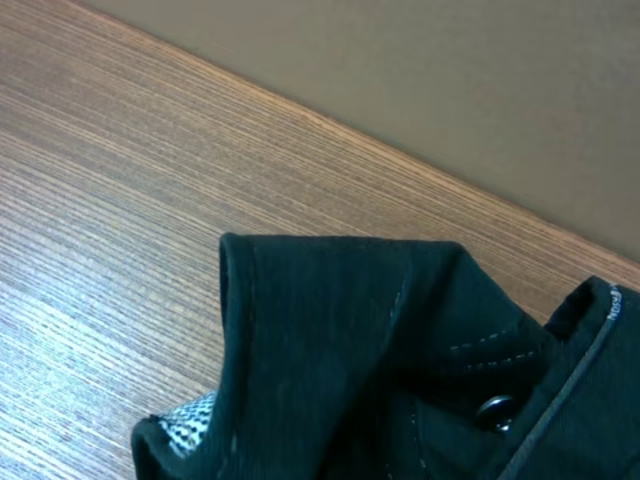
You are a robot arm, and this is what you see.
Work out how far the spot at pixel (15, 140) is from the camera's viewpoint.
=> 22.9 centimetres
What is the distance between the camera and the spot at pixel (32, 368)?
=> 17.2 centimetres
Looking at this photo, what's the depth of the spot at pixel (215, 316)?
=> 19.7 centimetres
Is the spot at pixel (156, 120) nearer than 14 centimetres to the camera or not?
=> no
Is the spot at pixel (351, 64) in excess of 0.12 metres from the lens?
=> yes
